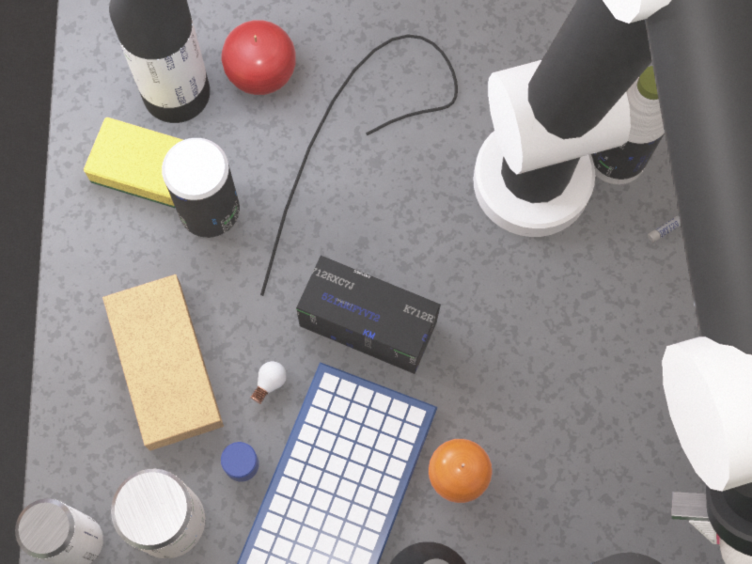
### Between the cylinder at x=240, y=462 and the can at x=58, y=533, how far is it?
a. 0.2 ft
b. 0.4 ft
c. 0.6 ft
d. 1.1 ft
c

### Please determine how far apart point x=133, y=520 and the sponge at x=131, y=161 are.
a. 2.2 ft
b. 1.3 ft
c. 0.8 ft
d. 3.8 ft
b

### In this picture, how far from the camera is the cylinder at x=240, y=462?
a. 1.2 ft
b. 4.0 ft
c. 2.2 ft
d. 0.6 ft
b

